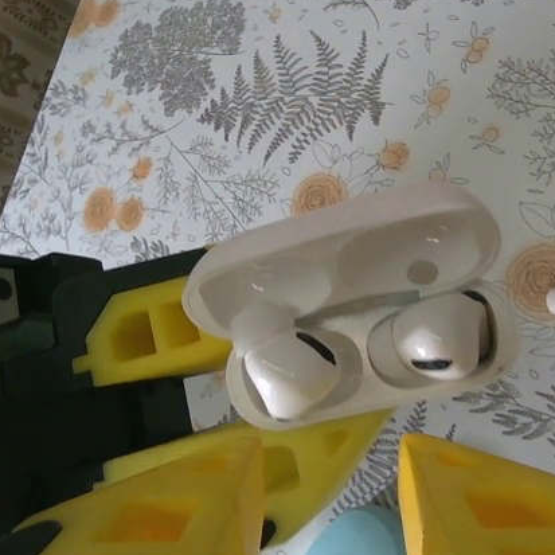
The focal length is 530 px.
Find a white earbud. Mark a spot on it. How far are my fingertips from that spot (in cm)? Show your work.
Where the fingertips would meet: at (331, 461), depth: about 9.3 cm
White earbud: at (292, 370), depth: about 9.1 cm
Ahead = object depth - fingertip depth = 9.1 - 9.3 = -0.2 cm
Right of the fingertips: about -0.7 cm
Down from the fingertips: about -1.7 cm
Total distance = sqrt(ahead^2 + right^2 + down^2) = sqrt((-0.2)^2 + (-0.7)^2 + (-1.7)^2) = 1.8 cm
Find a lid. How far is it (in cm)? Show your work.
Position in the image: (421, 241)
Edge pixels: (184, 291), (497, 223)
Size in the image = sqrt((497 - 184)^2 + (291 - 223)^2) = 320 px
Physical size: about 5.7 cm
Depth = focal length * physical size / size in the image = 530 * 5.7 / 320 = 9.4 cm
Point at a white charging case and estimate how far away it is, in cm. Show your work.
Position in the image: (346, 262)
Edge pixels: (329, 209), (370, 410)
Size in the image = sqrt((370 - 329)^2 + (410 - 209)^2) = 205 px
Physical size: about 3.9 cm
Depth = focal length * physical size / size in the image = 530 * 3.9 / 205 = 10.1 cm
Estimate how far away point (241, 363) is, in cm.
10.7
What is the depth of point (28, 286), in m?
0.143
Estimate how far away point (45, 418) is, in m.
0.121
